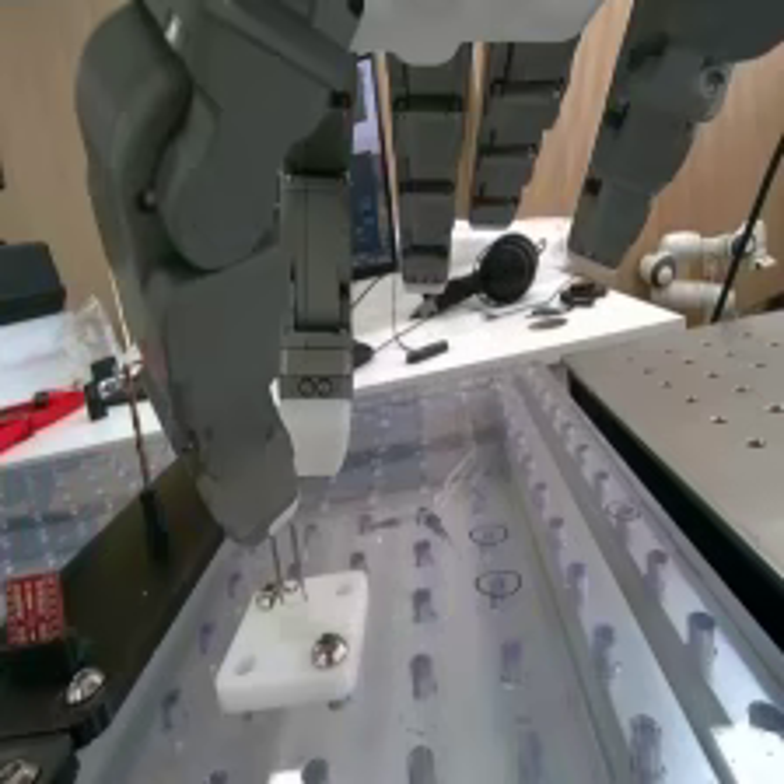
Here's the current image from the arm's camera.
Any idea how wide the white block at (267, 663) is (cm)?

3.9 cm

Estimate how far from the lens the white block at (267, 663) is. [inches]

5.2 in

